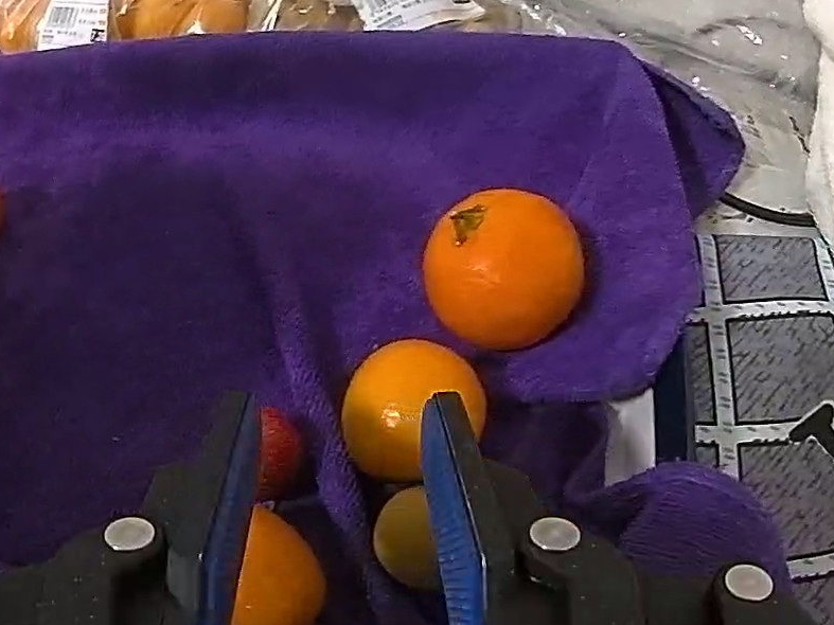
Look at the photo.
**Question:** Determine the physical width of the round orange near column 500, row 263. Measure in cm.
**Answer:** 4.1 cm

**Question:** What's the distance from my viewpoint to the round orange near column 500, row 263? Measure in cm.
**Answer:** 15.5 cm

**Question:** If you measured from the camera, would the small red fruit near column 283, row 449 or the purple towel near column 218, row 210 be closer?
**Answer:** The small red fruit

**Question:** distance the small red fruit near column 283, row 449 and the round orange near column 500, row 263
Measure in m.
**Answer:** 0.069 m

